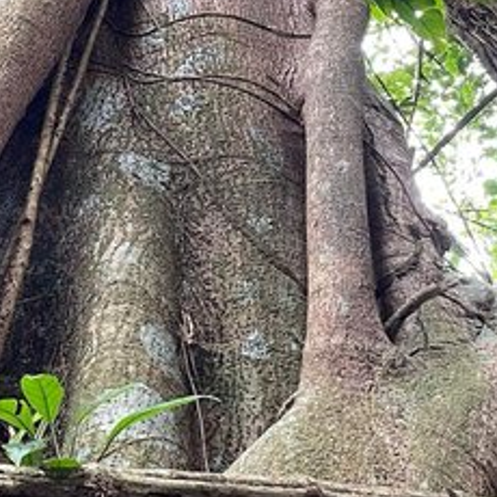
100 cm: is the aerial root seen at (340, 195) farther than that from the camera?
Yes.
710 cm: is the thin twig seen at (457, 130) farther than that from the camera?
No.
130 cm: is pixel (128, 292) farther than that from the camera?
Yes.
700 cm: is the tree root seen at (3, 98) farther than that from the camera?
No.
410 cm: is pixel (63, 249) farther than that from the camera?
No.
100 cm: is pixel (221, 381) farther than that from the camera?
Yes.
